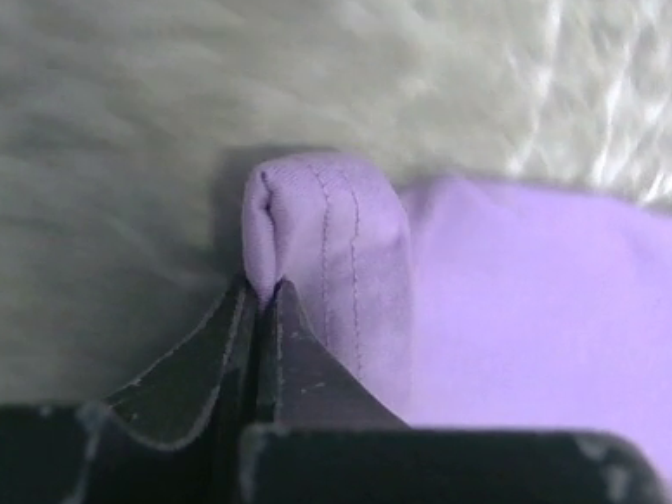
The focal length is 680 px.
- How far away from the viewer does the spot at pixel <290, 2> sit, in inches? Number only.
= 5.6
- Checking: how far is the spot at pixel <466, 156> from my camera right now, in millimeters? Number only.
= 183
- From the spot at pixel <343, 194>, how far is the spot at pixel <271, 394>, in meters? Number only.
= 0.073
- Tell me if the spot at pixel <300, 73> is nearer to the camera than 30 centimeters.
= yes
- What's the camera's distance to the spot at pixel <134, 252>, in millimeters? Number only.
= 141
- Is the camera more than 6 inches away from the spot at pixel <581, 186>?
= yes
